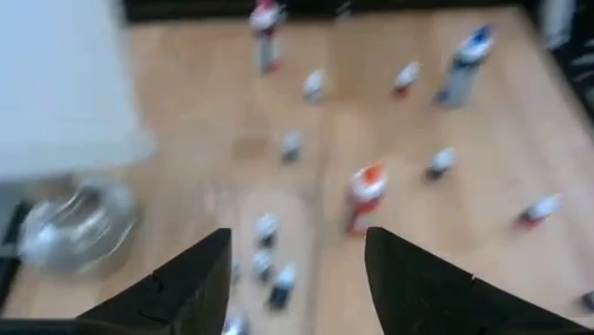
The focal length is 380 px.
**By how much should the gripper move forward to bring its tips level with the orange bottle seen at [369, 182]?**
9.3 inches.

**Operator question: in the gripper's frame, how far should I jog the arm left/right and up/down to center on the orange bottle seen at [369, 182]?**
Right: 3.4 inches, then down: 2.8 inches.

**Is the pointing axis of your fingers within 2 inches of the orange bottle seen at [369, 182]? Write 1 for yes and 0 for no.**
0

